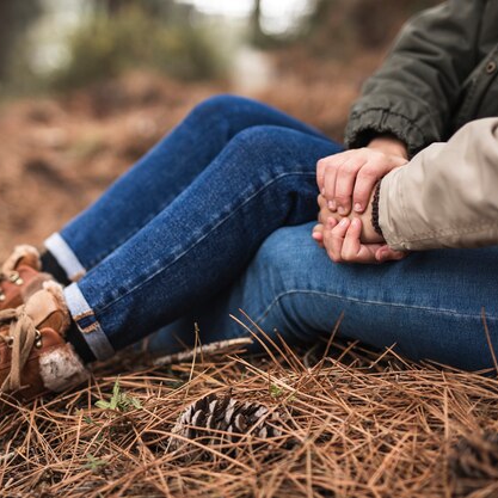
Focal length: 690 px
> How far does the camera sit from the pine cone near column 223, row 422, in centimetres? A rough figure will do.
roughly 71 cm
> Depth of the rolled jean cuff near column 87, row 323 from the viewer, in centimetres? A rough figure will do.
roughly 83 cm
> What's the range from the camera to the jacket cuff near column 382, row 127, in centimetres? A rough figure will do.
roughly 84 cm
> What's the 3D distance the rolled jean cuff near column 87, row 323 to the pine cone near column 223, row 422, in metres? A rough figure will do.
roughly 0.22 m
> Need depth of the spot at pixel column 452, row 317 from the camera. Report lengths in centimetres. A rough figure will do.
roughly 72 cm
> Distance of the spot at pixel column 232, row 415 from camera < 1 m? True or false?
true
